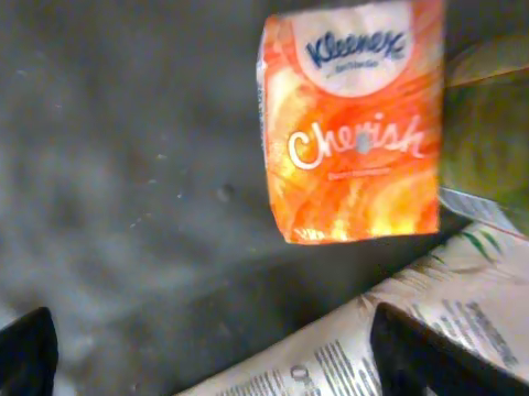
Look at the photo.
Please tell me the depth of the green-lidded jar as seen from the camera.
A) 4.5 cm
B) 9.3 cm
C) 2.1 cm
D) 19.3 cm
B)
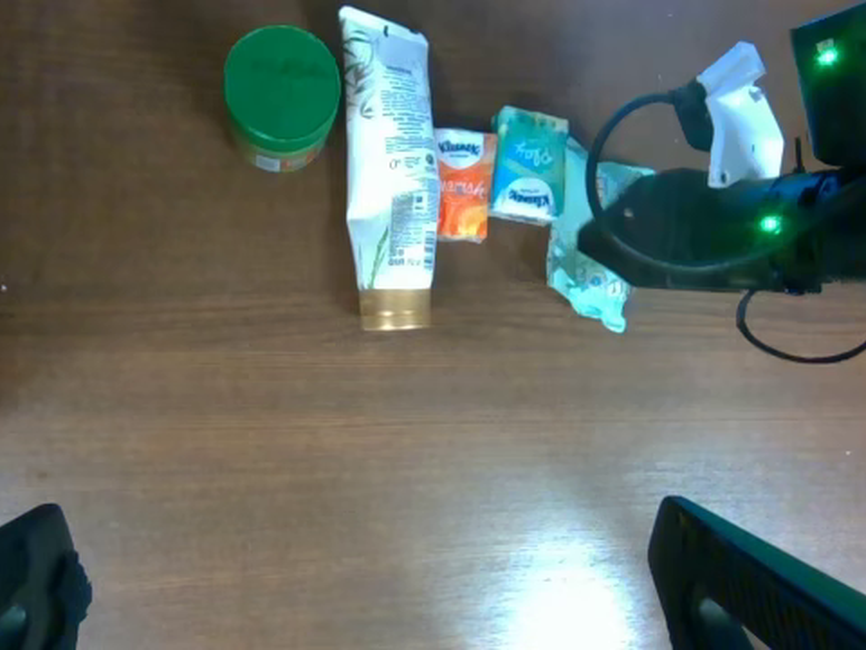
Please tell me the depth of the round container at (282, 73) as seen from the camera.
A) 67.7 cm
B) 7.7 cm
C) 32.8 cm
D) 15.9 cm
C)
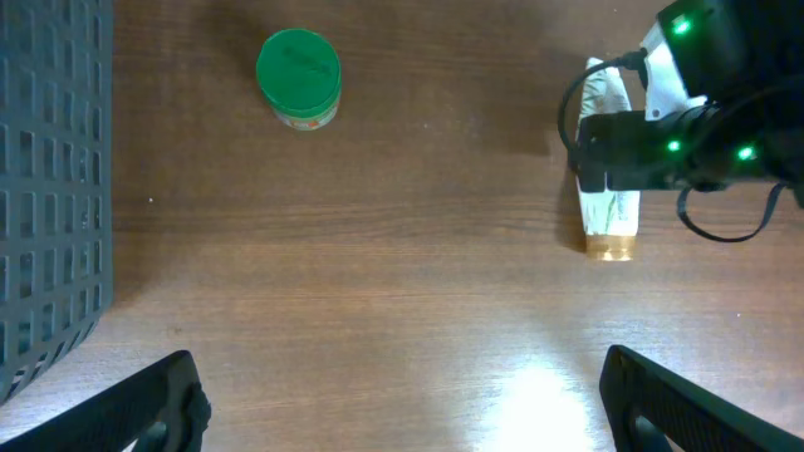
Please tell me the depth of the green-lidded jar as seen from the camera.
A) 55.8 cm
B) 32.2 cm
B)
